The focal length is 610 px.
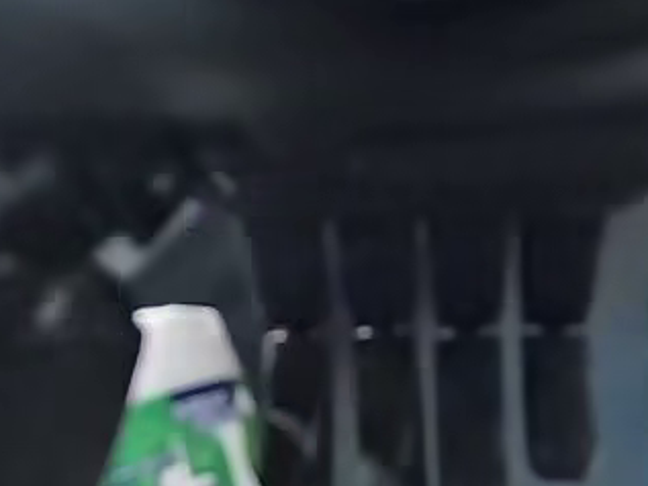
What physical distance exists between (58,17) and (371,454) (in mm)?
86

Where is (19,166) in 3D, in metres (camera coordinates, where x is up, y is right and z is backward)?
(0.007, -0.030, -0.072)

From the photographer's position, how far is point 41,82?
0.065 metres

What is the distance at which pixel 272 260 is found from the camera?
112 mm

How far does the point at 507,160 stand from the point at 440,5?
0.060 ft

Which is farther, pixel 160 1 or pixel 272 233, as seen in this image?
pixel 272 233

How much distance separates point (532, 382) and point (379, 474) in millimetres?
35

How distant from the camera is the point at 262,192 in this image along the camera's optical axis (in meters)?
0.076

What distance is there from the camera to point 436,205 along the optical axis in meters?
0.078

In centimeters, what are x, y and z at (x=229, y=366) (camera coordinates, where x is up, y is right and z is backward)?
(-2.4, -1.8, -12.4)

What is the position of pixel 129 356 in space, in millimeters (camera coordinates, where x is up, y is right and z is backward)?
(-13, -21, -72)

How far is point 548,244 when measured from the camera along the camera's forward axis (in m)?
0.099

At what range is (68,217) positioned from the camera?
0.238ft

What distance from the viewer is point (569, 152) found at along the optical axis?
0.209ft

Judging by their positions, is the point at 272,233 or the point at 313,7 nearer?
the point at 313,7

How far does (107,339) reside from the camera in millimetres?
69

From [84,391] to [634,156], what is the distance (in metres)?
0.063

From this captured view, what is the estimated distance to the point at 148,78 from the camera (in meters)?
0.063

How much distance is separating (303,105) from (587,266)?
62 mm

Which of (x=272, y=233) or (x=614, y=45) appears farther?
(x=272, y=233)
